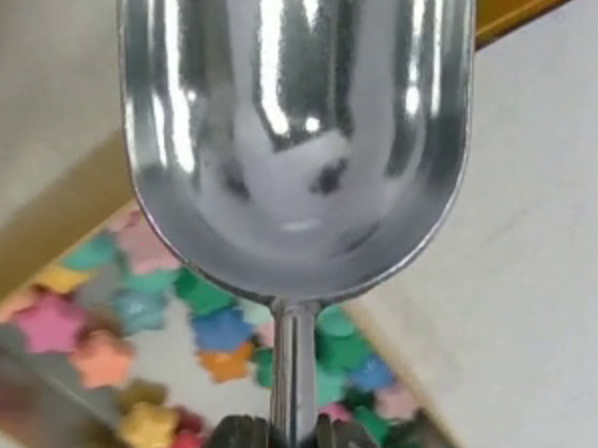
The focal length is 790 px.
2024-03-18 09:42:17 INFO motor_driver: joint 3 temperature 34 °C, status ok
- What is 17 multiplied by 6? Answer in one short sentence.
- 17 multiplied by 6 is 102.
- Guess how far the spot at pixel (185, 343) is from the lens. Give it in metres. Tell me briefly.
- About 0.315 m.
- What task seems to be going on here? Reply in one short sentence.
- The robot seems to be using a scoop to gather small colourful pieces from a container.
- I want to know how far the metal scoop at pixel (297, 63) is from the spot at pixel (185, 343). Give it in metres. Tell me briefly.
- Close to 0.206 m.
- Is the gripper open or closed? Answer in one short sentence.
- The gripper looks closed around the handle of the tool.
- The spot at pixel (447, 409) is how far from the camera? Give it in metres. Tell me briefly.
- 0.377 m from the camera.
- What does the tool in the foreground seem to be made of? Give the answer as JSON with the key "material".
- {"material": "metal"}
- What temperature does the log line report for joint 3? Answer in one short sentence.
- The log line reports 34 °C for joint 3.
